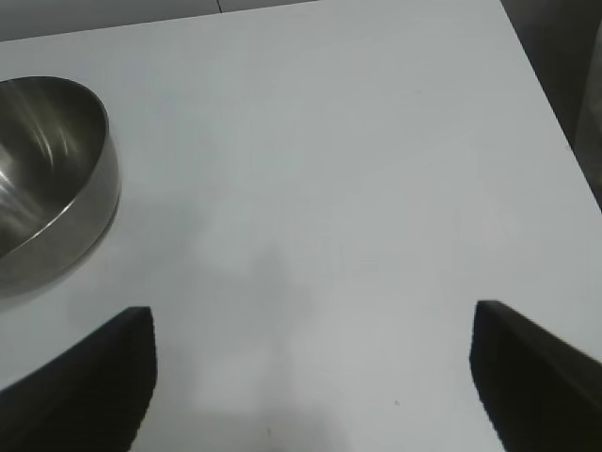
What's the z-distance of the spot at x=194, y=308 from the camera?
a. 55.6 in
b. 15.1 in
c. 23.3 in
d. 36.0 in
b
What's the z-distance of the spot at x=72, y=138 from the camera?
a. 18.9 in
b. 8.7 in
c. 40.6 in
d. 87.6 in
a
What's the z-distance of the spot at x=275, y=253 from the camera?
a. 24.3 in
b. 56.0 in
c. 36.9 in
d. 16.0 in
d
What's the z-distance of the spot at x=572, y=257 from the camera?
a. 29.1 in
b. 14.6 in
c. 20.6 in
b
